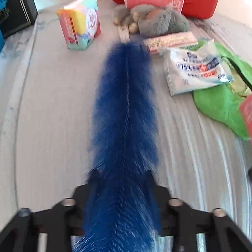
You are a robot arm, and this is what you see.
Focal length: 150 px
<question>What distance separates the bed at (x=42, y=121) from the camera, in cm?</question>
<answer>17.0</answer>
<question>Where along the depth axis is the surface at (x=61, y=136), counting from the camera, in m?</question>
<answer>0.162</answer>
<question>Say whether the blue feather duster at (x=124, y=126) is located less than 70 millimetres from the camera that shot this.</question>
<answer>No.</answer>
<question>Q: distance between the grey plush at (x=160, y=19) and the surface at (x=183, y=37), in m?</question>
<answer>0.049</answer>
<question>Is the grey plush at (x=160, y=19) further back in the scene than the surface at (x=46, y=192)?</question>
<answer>Yes.</answer>
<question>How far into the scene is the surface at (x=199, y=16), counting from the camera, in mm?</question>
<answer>291</answer>
